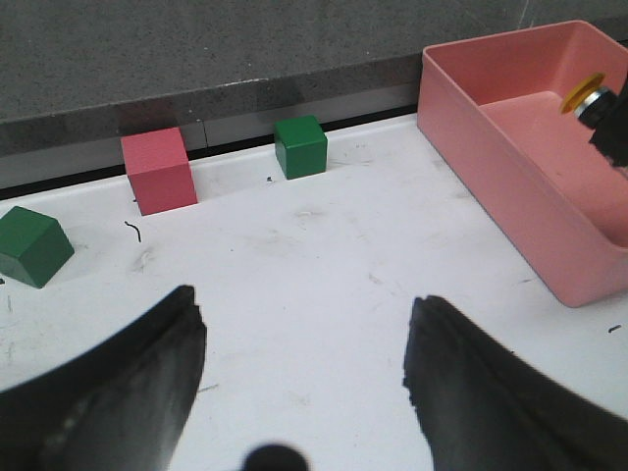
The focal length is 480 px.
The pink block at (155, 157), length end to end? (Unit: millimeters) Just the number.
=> 82
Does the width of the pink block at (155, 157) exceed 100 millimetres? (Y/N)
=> N.
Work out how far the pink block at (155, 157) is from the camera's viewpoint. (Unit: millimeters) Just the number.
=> 484
